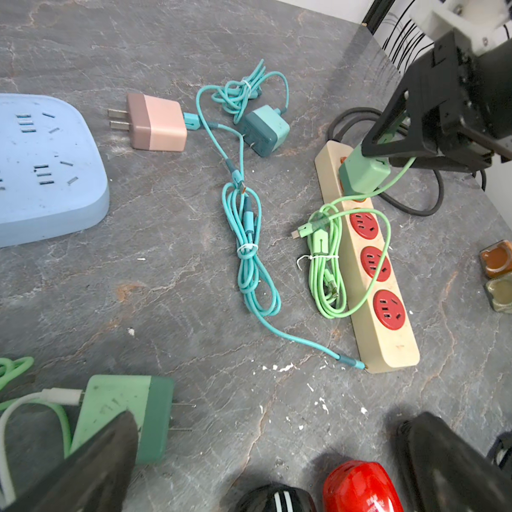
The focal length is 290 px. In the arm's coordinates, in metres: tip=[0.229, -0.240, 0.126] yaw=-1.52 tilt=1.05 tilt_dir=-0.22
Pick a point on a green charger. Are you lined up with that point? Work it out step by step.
Green charger: pixel (115, 393)
Where the gripper would land if lowered straight down: (198, 428)
Gap right in the image ~ -0.053 m
Gap up in the image ~ 0.015 m
Image right, in the arm's axes = (cos(yaw), sin(yaw)) = (cos(-1.52), sin(-1.52)) = (0.051, -0.999)
Image up, in the arm's axes = (-sin(yaw), cos(yaw)) = (0.999, 0.051)
Move = gap right * image right + gap up * image up = -0.053 * (0.051, -0.999) + 0.015 * (0.999, 0.051) = (0.012, 0.054) m
Goal = tip + move = (0.229, -0.240) + (0.012, 0.054) = (0.241, -0.186) m
Distance to move = sqrt(0.012**2 + 0.054**2) = 0.055 m
Lined up (within 0.02 m)? 0.055 >= 0.02, so no
